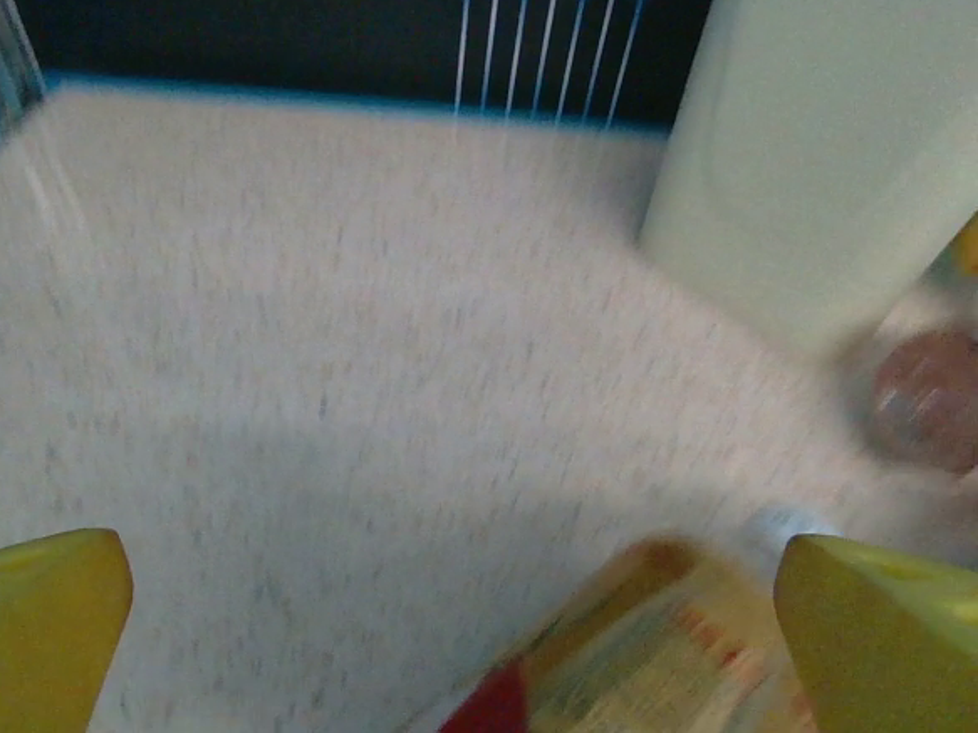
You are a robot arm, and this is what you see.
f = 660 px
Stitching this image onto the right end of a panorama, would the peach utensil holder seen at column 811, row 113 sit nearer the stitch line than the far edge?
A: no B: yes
A
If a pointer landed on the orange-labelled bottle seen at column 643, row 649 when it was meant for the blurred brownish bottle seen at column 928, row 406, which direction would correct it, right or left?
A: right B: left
A
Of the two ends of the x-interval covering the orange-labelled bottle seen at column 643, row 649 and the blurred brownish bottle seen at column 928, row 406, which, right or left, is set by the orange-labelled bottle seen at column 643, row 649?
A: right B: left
B
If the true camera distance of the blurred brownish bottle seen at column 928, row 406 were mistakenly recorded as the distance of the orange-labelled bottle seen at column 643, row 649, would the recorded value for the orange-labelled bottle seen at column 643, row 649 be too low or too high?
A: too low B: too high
B
